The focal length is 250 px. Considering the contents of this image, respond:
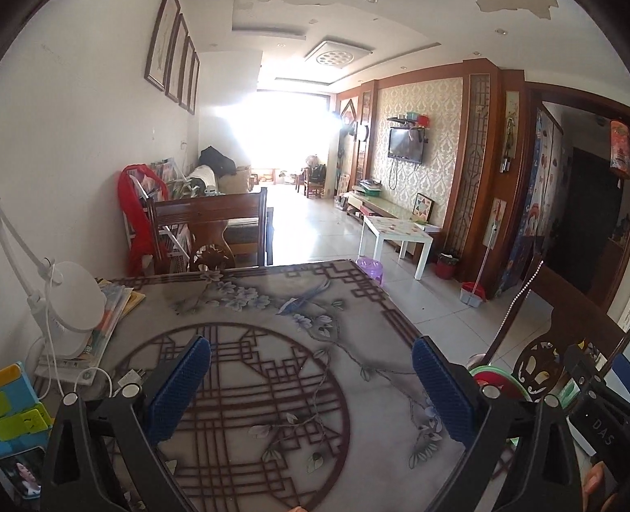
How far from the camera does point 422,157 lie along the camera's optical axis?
280.3 centimetres

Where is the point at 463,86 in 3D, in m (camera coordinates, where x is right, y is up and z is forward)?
(1.573, 1.833, 1.869)

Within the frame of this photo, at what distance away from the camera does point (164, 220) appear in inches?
28.00

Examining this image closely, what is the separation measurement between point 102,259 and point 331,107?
537.7cm

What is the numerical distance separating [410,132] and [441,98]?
67.1 centimetres

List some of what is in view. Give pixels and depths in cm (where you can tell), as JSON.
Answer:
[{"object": "colourful toy block", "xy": [6, 407]}, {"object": "white desk lamp", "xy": [67, 309]}, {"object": "white charging cable", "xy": [109, 380]}, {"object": "patterned tablecloth", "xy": [271, 362], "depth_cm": 42.4}]

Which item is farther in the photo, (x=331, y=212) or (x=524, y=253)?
(x=331, y=212)

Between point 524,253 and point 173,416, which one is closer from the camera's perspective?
point 173,416

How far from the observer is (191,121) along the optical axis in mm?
2463

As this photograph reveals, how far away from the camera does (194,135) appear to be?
9.235ft

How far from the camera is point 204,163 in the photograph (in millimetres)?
3077

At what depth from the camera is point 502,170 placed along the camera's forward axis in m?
1.721

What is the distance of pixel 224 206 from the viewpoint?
78.5 centimetres

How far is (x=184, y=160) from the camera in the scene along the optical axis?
2.208 meters

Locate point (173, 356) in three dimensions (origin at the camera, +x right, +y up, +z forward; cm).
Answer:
(-27.2, -19.0, 39.8)

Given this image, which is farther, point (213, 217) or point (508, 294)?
point (508, 294)

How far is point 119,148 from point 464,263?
284.5cm

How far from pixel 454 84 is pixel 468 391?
3.193m
